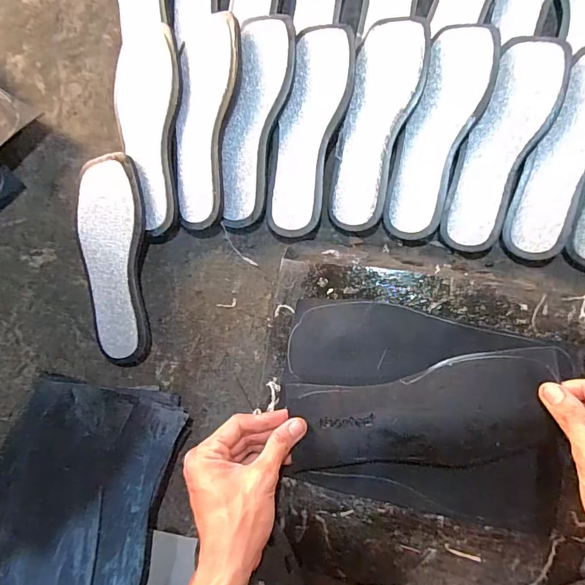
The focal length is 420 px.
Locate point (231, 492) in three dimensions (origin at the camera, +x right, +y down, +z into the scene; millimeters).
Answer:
(-50, 164, 342)

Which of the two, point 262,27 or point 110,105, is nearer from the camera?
point 262,27

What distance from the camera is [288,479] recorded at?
0.417 m

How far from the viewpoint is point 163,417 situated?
46.6 cm

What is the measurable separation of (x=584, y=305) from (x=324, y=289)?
0.252 metres

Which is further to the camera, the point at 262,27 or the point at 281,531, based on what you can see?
the point at 262,27

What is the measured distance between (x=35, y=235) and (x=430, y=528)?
55.1cm

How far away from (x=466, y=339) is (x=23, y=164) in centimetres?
56.5

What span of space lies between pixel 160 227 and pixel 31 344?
0.713ft

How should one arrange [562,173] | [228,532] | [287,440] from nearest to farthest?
[228,532]
[287,440]
[562,173]

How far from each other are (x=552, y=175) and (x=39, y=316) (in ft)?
1.997

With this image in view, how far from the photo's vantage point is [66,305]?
0.508m

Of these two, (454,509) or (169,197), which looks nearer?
(454,509)

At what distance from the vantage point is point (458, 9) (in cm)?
46.9

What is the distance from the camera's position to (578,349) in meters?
0.400

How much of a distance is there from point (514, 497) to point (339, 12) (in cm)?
54.9

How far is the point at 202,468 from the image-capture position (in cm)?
35.6

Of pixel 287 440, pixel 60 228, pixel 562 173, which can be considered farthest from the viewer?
pixel 60 228

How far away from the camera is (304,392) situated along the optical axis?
1.355 ft

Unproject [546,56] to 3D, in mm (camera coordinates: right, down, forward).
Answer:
(265, -246, 435)

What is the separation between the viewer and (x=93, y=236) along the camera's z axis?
48.2 cm

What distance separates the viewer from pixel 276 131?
46.8cm

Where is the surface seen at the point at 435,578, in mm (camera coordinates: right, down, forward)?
(138, 276, 403)
